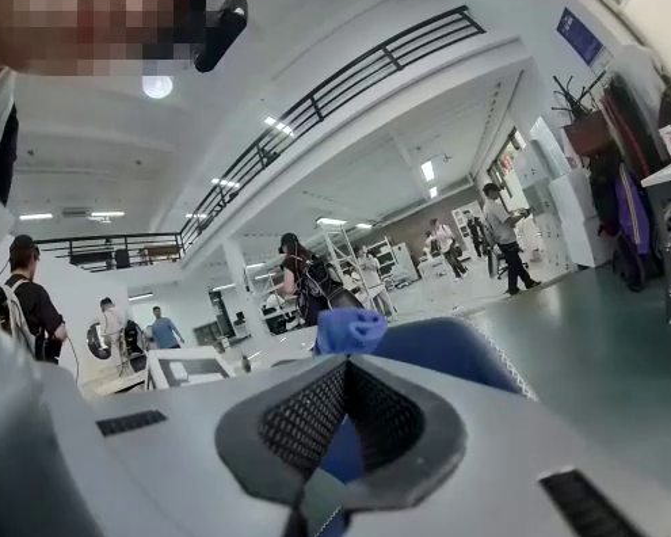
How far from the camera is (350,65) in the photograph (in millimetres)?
2218

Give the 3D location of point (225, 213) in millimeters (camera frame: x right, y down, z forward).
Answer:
(-2070, -1003, 3532)

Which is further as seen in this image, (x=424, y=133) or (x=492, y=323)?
(x=424, y=133)

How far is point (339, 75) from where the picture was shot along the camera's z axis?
7.654ft

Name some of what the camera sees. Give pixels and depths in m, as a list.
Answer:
- chair (452, 353): 0.238 m
- cloth (350, 330): 0.205 m

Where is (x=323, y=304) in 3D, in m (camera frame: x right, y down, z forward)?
(-0.116, 0.337, 1.907)

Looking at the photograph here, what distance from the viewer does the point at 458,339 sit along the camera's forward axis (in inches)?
9.34

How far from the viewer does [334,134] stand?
2.353 meters

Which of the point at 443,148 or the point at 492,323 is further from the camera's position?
the point at 443,148

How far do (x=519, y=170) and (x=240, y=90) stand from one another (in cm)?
536.9

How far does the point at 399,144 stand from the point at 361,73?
122.1 cm

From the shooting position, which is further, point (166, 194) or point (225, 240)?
point (166, 194)

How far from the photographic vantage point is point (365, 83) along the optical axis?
2225 millimetres

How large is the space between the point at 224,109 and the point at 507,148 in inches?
262.70

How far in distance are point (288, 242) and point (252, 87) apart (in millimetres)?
3832

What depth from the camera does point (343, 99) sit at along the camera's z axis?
8.038 ft

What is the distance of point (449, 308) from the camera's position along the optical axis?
327.7 cm

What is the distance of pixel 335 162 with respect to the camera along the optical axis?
2.580 meters
